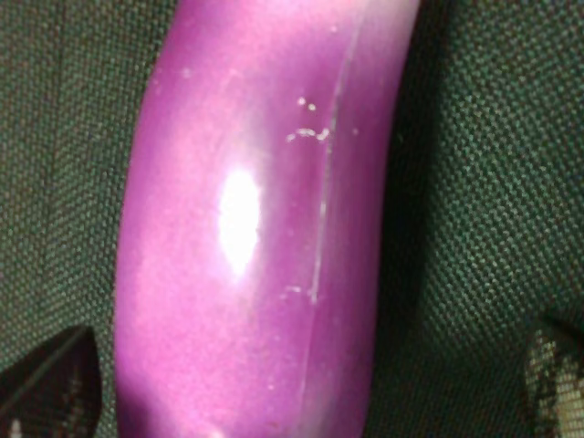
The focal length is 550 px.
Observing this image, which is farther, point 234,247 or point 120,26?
point 120,26

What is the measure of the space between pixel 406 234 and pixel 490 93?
3.4 cm

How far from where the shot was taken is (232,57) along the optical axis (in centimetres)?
8.0

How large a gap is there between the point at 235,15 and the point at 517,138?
2.67 inches

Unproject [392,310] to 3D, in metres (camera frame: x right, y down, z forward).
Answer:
(0.024, 0.021, 0.129)

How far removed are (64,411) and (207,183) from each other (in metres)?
0.05

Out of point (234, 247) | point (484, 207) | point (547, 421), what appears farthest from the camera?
point (484, 207)

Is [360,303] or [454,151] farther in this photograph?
[454,151]

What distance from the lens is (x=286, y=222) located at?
0.258 feet

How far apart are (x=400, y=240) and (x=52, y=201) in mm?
80

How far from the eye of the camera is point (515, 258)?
123 mm

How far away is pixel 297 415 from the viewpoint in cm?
8.5

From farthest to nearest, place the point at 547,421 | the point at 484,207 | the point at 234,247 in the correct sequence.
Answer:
the point at 484,207, the point at 547,421, the point at 234,247

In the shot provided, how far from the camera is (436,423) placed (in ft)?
0.44

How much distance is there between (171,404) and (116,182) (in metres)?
0.06

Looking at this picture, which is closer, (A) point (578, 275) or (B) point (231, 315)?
(B) point (231, 315)

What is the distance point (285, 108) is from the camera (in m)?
0.08

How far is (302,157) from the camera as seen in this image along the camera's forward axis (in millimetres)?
78

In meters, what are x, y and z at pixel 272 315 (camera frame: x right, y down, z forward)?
(-0.003, 0.014, 0.080)

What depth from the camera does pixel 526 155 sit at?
0.385 feet

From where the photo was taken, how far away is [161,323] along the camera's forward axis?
0.282 feet

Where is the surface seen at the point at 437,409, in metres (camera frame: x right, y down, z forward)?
(0.036, 0.045, 0.134)

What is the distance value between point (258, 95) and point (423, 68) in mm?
50
